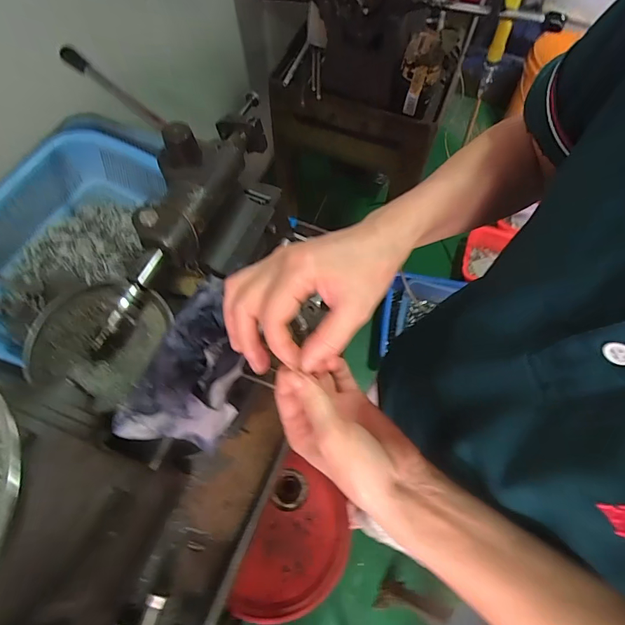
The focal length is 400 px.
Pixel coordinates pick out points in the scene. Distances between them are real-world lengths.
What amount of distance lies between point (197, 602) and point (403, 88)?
2.949 feet

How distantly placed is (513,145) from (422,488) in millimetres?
268

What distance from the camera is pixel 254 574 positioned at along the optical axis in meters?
0.736

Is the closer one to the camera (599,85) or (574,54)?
(599,85)

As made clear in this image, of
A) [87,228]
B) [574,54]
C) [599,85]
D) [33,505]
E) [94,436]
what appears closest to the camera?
[599,85]

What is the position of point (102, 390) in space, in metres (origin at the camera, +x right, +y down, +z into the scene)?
(-0.214, 0.080, 0.405)

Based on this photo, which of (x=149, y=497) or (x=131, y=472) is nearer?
(x=131, y=472)

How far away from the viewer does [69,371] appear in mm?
406

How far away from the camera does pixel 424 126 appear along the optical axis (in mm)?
786

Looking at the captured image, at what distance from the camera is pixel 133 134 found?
0.625m

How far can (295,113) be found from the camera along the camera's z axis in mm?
870

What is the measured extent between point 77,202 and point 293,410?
58.9 cm

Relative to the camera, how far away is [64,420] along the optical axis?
1.025 ft

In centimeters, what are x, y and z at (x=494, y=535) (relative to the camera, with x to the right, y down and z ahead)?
(11.2, 13.7, 24.3)

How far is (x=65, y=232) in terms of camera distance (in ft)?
2.046

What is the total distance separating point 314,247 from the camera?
0.239 meters

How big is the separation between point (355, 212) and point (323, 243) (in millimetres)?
1429

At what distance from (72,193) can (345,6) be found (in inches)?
20.74

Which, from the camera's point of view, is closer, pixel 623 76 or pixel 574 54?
pixel 623 76

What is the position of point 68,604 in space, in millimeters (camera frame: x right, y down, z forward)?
(-219, 262, 356)

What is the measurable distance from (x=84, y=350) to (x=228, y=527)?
0.285 m

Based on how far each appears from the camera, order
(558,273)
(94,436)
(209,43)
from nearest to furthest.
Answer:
1. (558,273)
2. (94,436)
3. (209,43)

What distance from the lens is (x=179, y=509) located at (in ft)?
1.688
